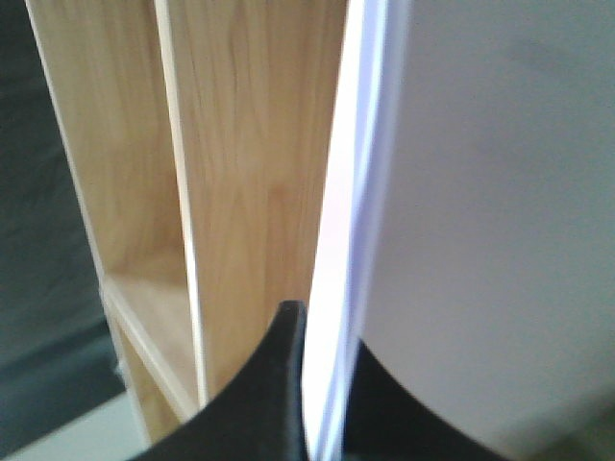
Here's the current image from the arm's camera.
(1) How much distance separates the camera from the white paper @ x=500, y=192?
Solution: Approximately 0.201 m.
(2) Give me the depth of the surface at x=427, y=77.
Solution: It's roughly 0.171 m from the lens.
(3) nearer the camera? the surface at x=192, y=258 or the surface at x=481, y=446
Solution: The surface at x=481, y=446 is nearer.
